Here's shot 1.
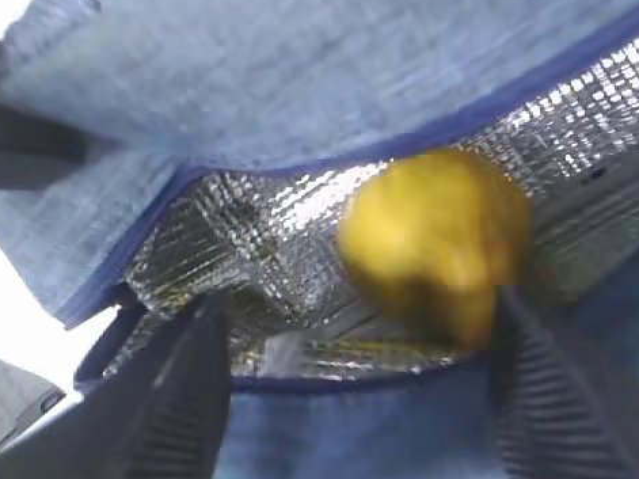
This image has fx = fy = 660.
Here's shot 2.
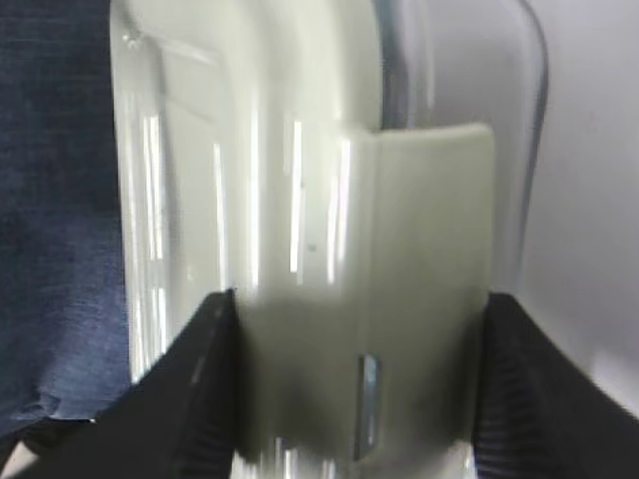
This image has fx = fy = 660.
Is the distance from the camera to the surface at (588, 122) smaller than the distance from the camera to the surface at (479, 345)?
no

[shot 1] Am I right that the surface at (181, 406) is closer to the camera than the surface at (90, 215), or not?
yes

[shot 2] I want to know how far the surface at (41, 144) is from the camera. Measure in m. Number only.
0.18

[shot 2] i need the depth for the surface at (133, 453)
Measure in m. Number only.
0.07

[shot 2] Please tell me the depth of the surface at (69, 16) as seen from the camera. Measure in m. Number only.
0.17

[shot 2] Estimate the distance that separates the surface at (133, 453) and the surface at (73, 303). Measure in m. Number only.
0.16

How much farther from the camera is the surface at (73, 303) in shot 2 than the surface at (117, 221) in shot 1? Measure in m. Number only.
0.05

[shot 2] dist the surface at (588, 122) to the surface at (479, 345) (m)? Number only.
0.05

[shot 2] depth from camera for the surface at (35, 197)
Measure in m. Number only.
0.19

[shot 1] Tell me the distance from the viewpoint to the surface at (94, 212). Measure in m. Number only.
0.17

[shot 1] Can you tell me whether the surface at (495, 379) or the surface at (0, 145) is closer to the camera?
surface at (495, 379)

